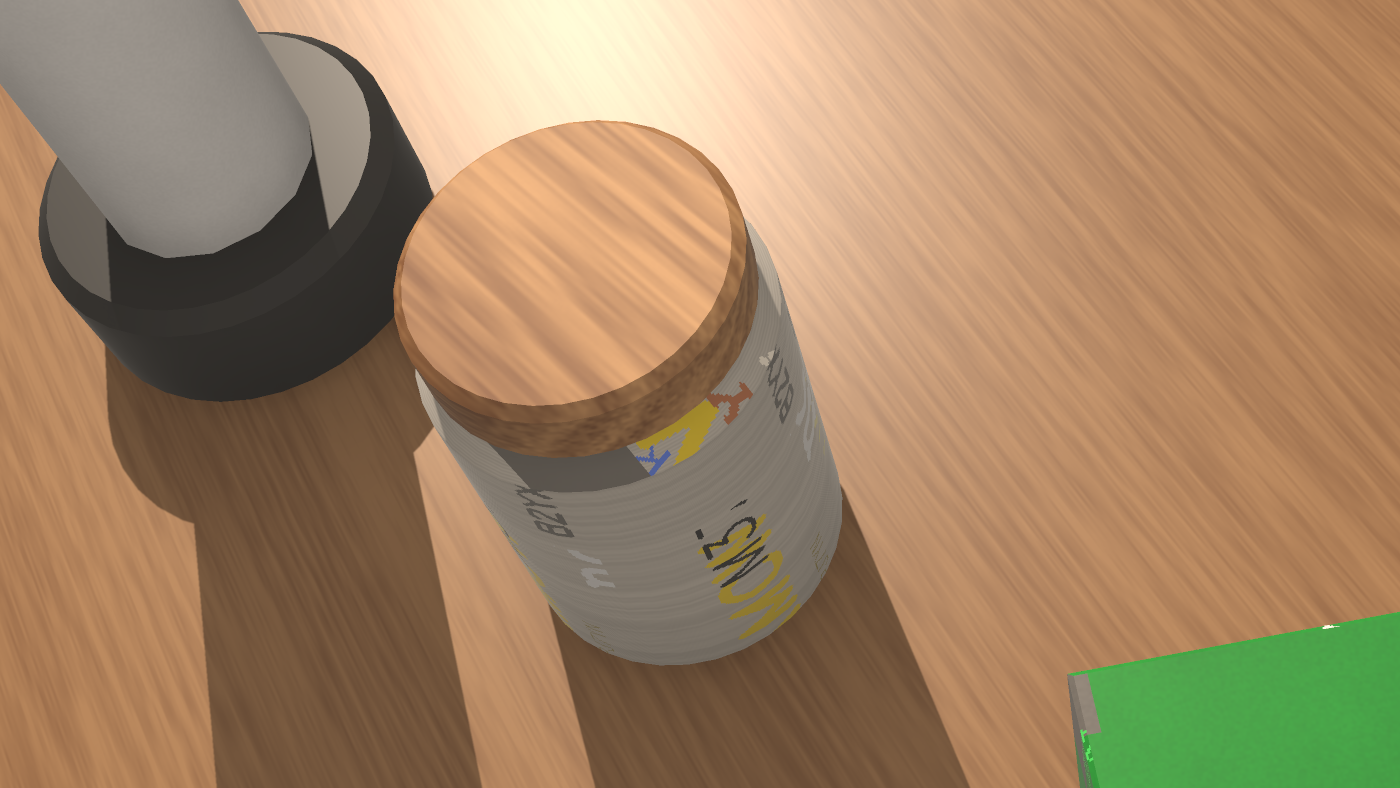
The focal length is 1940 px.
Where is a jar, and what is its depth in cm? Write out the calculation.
Position in the image: (623, 388)
Opposite edges: (453, 455), (795, 335)
Span in pixels = sqrt((795 - 453)^2 + (455 - 335)^2) = 362 px
True span ≈ 6.0 cm
Distance = focal length * true span / span in pixels = 1940 * 6.0 / 362 = 32.2 cm
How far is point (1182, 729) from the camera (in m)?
0.27
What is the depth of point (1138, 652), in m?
0.36
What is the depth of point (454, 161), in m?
0.45
